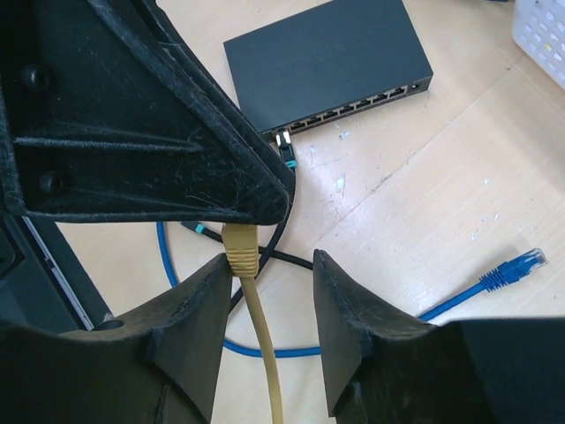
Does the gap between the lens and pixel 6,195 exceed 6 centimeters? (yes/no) yes
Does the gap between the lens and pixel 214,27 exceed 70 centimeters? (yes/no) no
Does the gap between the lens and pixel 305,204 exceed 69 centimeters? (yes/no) no
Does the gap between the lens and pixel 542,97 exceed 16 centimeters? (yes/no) yes
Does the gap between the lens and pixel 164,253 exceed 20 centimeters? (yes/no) yes
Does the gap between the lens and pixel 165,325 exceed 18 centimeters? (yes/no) no
